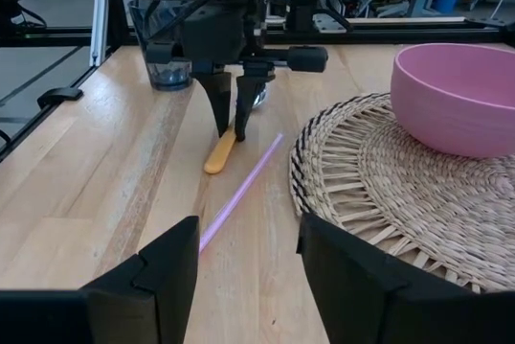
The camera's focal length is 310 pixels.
If the camera swivels sideways, in which direction, right or left, does the pink bowl located at (457,80) get centred before it is lost?
a. right
b. left

a

Which way should the pink bowl located at (457,80) be pushed to move it toward the middle of the photo, left or right?
a. left
b. right

a

